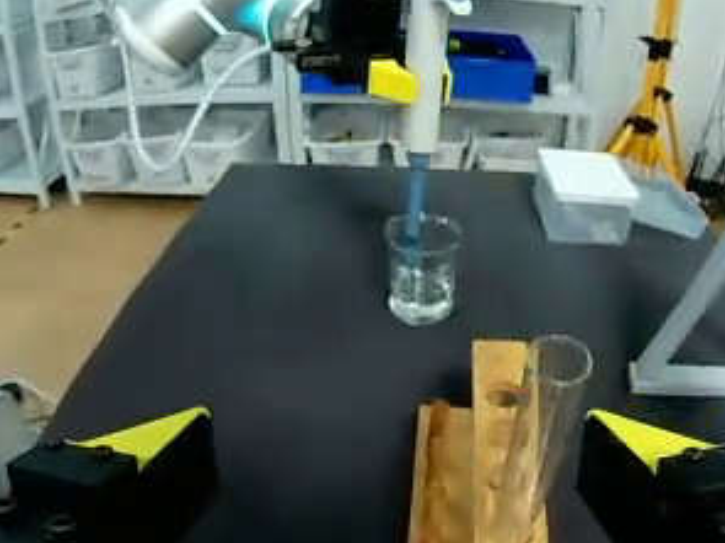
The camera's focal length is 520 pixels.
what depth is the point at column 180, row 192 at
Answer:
86.0 in
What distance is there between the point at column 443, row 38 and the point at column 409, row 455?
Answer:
11.6 in
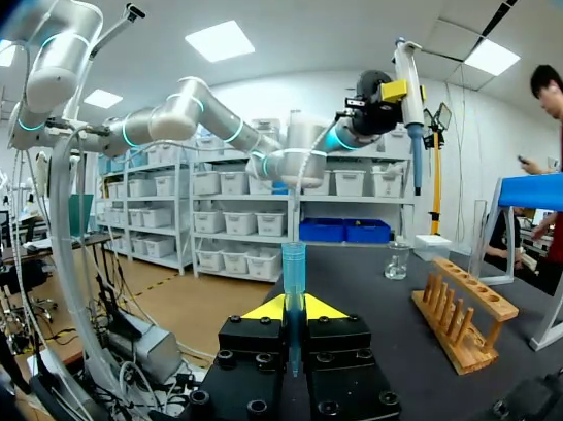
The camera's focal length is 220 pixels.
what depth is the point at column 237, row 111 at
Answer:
106.6 in
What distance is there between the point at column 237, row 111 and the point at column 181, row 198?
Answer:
53.3 in
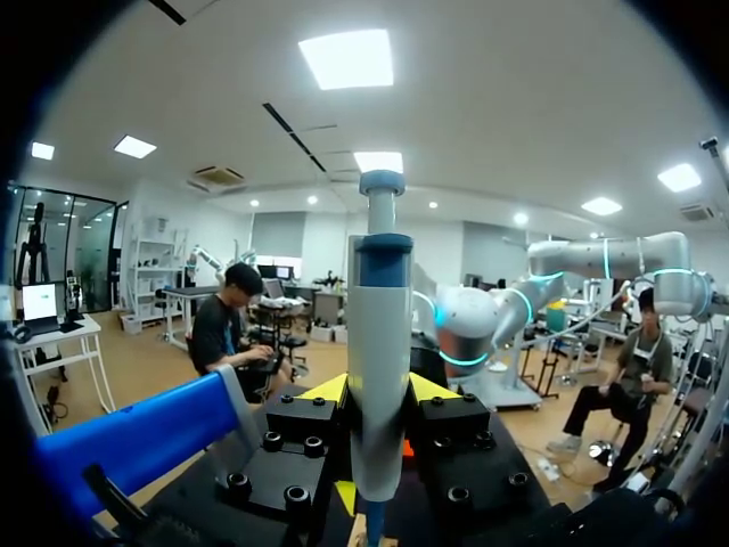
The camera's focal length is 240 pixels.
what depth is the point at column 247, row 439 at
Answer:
8.6 in
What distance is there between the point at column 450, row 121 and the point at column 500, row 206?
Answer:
97.7 in
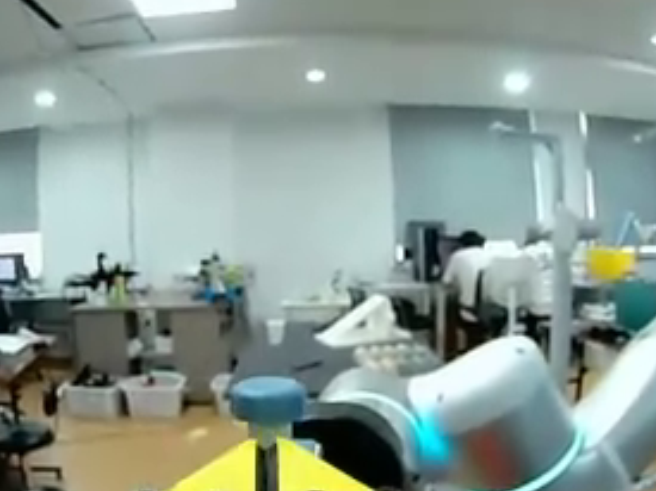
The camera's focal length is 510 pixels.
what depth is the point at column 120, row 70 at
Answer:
134.4 in
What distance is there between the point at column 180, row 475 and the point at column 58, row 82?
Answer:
120.2 in
